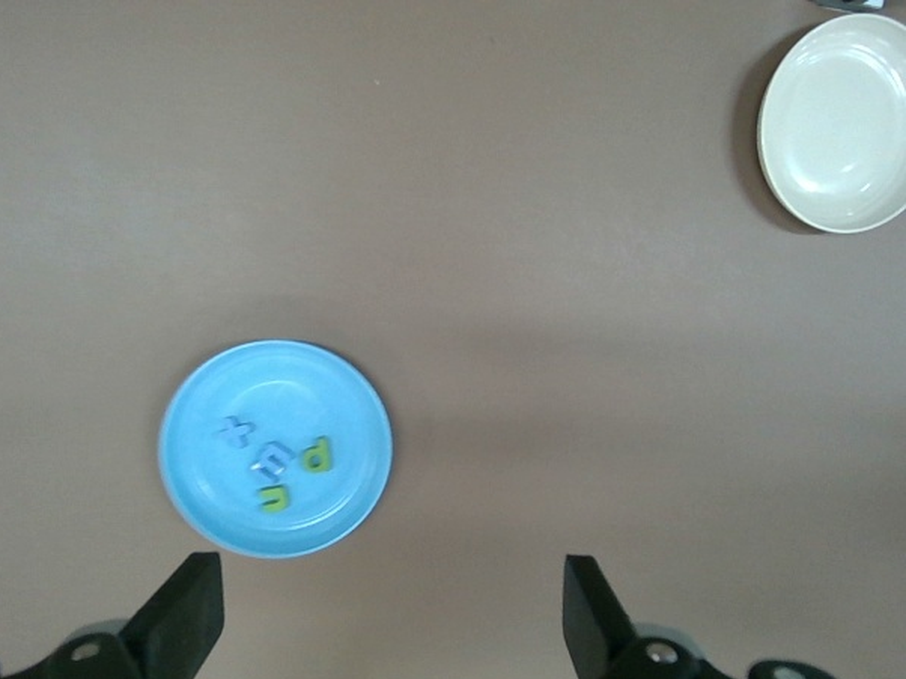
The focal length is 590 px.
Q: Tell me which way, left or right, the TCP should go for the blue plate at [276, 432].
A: I'm going with left.
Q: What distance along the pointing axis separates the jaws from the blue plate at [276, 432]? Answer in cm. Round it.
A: The blue plate at [276, 432]: 37 cm.
